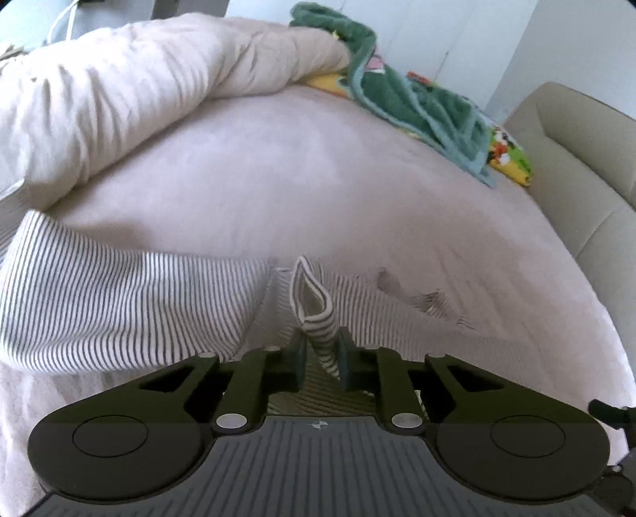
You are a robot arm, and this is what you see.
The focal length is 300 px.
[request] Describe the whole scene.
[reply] A black gripper is at the edge of a bed with a pale pink sheet, holding part of a striped piece of fabric. A cream duvet is bunched up on the left, and a green cloth and a colorful printed item lie toward the back. A pale padded panel stands along the right side.
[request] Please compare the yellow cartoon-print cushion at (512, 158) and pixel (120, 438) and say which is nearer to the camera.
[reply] Pixel (120, 438)
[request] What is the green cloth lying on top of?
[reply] A yellow cartoon-print item
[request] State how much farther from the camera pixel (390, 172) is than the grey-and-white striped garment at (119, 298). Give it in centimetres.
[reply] 34.8 cm
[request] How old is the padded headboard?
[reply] I can't tell its age from the photo.
